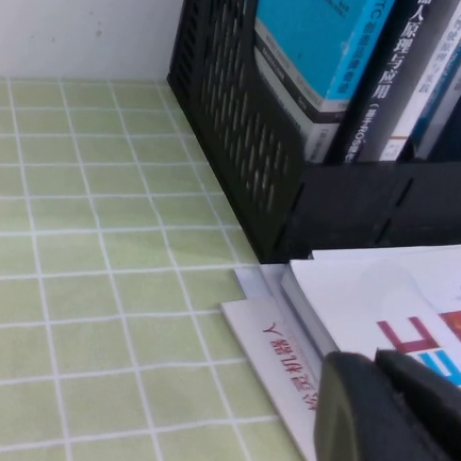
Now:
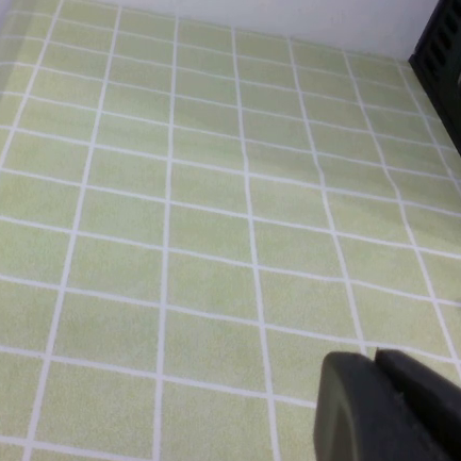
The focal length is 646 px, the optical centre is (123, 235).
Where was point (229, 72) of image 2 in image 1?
[9, 128]
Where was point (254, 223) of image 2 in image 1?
[44, 280]
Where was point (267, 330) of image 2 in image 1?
[61, 380]
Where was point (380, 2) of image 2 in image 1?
[130, 36]
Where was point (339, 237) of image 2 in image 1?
[114, 276]
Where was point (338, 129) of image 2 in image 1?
[109, 166]
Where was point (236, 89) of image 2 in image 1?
[17, 146]
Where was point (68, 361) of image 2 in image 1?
out of view
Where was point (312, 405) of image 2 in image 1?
[100, 436]
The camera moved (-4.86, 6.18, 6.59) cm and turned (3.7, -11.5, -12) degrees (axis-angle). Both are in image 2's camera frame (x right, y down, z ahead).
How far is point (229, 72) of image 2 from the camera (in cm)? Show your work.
In image 1: (9, 128)
Lens distortion: small
With the camera's turn undone = (9, 128) rotated by (-3.7, 11.5, 12) degrees = (159, 164)
Disparity in y = 164 - 72 = 92 px
Pixels from centre = 164 - 235 = -71 px
Depth = (focal length × move down - pixels from centre × move ahead) / disparity = (646 × 6.18 - (-71) × 6.59) / 92 = (3992.28 - (-467.89)) / 92 = 4460.17 / 92 = 48.5 cm
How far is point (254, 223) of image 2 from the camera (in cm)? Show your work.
In image 1: (44, 280)
Lens distortion: small
With the camera's turn undone = (44, 280) rotated by (-3.7, 11.5, 12) degrees = (161, 318)
Disparity in y = 318 - 223 = 95 px
Pixels from centre = 318 - 235 = 83 px
Depth = (focal length × move down - pixels from centre × move ahead) / disparity = (646 × 6.18 - 83 × 6.59) / 95 = (3992.28 - 546.97) / 95 = 3445.31 / 95 = 36.3 cm
